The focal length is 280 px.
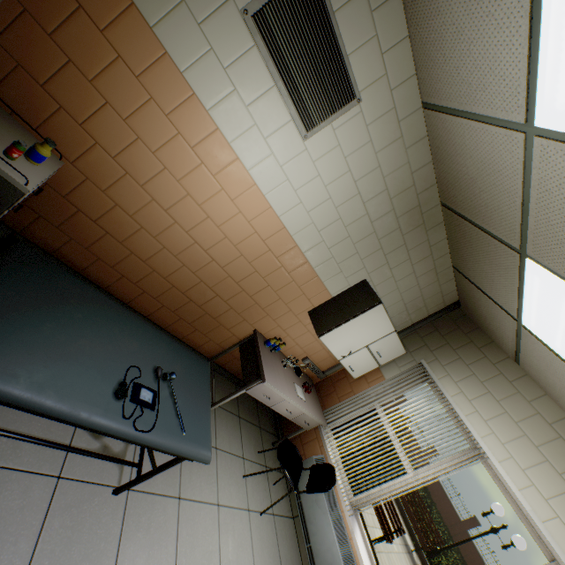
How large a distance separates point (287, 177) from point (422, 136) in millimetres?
1221

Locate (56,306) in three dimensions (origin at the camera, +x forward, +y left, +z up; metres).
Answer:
(1.46, 1.17, -0.13)

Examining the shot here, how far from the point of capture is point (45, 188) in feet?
6.78

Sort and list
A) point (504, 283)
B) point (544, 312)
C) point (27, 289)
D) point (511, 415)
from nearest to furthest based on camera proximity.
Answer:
point (27, 289)
point (544, 312)
point (504, 283)
point (511, 415)

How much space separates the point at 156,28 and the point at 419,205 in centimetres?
256

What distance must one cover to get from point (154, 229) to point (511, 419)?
4.19 metres

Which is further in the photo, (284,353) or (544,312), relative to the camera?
(284,353)

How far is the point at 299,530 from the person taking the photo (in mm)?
3453

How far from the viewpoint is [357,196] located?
265 cm

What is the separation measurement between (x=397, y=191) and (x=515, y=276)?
4.06 feet

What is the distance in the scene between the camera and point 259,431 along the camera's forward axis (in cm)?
397

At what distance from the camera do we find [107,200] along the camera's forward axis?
7.25 ft

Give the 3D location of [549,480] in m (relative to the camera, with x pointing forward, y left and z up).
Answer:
(2.71, -2.56, -1.90)

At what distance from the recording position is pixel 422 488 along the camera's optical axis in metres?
18.7

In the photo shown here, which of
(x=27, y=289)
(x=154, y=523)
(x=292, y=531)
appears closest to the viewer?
(x=27, y=289)

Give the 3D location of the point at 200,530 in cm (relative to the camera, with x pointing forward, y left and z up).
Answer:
(234, 68, -205)

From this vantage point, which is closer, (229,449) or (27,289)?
(27,289)

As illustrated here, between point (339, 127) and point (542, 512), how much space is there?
3902mm

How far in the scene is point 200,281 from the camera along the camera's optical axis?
287 centimetres

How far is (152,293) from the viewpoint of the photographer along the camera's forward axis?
2.83 meters

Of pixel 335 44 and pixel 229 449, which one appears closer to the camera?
pixel 335 44

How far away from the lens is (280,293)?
3203 millimetres

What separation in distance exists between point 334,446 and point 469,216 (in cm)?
323
